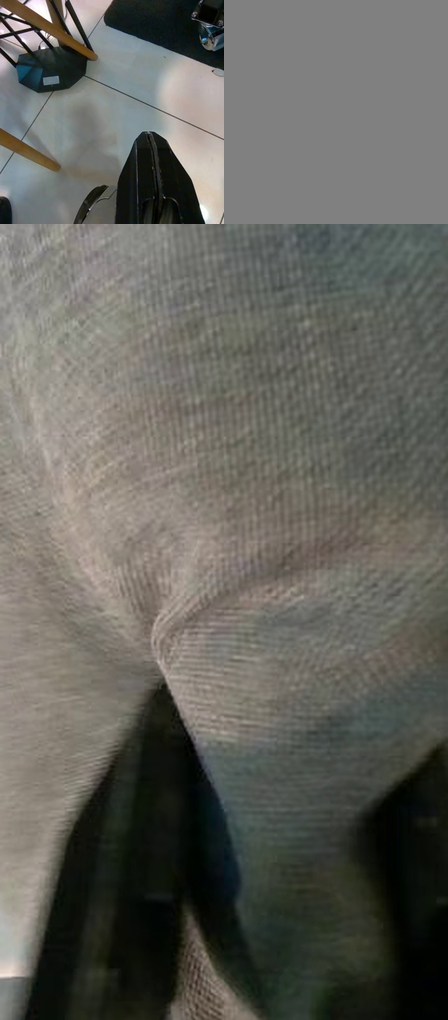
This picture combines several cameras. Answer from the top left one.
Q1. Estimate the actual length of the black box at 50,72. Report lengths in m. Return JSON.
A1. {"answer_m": 0.247}

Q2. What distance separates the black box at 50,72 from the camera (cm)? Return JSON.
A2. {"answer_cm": 65.2}

